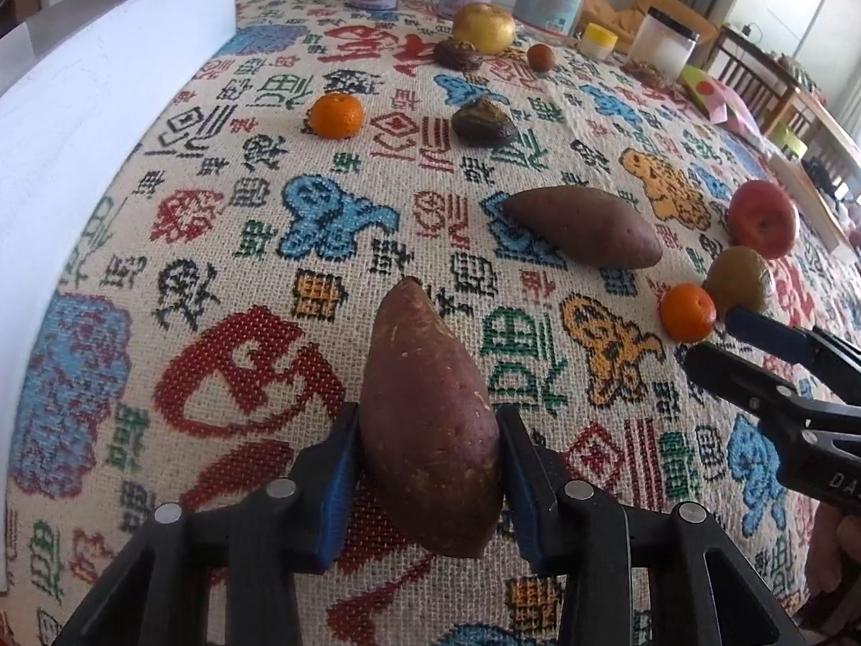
In terms of distance to the camera, which is greater: the tangerine at 686,308 or the sweet potato at 430,431? Tell me briefly.

The tangerine is more distant.

Measure the width of the sweet potato at 430,431 from the image. Tell me briefly.

That'd be about 3.7 cm.

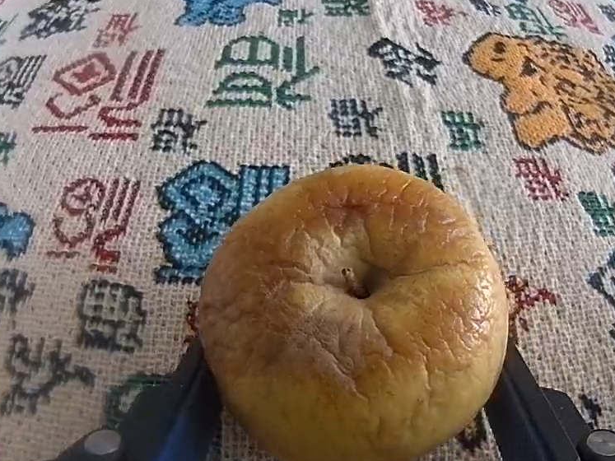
Measure the width of the brown oblong fruit at 355,303 from the image. Tell me briefly.

That'd be about 5.8 cm.

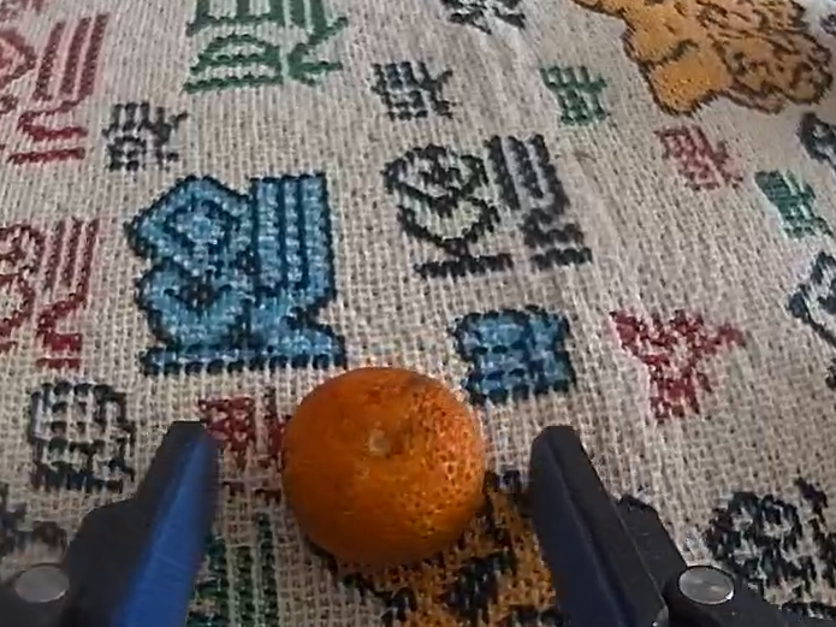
Measure the width of the small orange mandarin at 380,444 from the image. Tell me briefly.

That'd be about 3.0 cm.

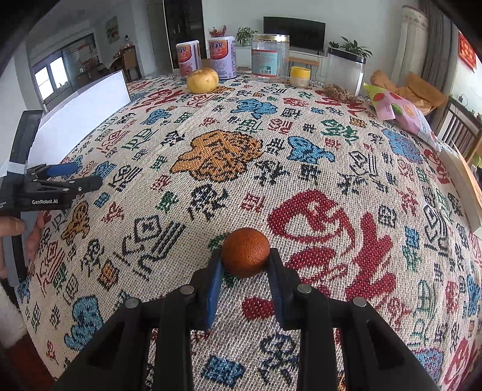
Measure the width of the small brown round fruit at 245,251 from the image. Tell me briefly.

That'd be about 2.7 cm.

